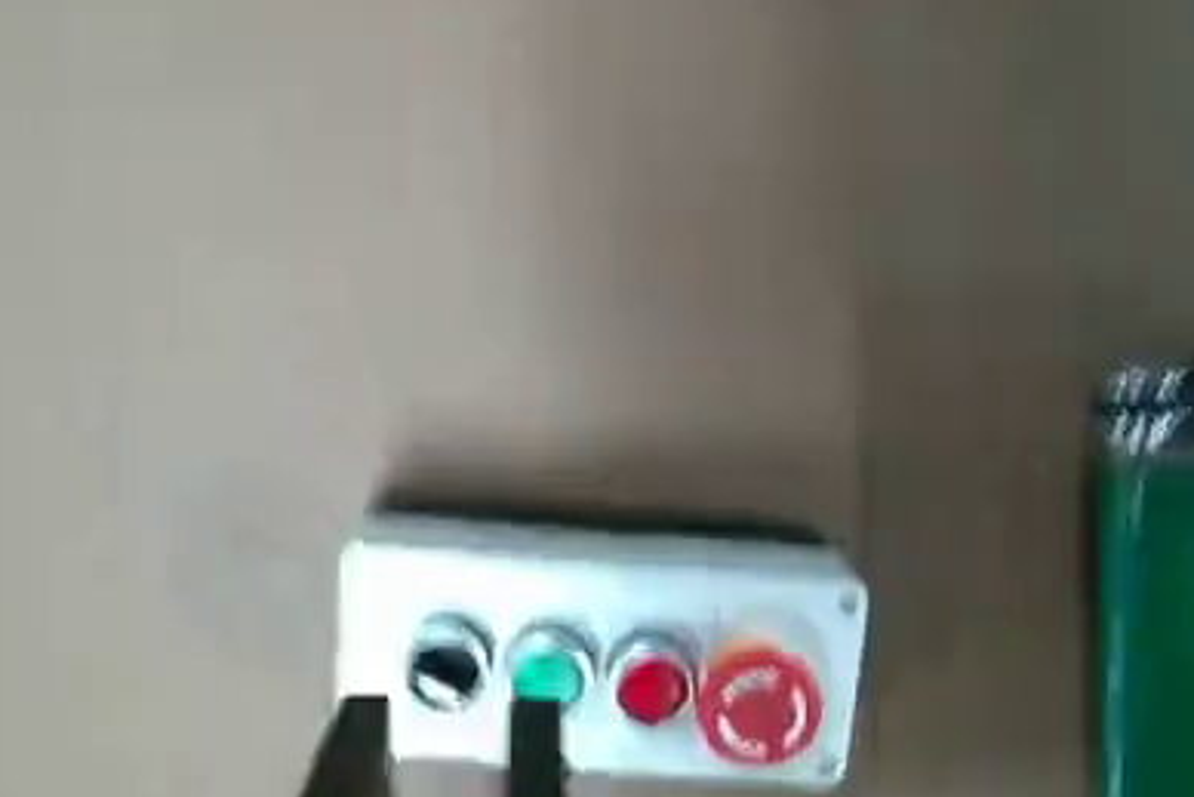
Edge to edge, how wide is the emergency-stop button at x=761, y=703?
Approximately 38 mm.

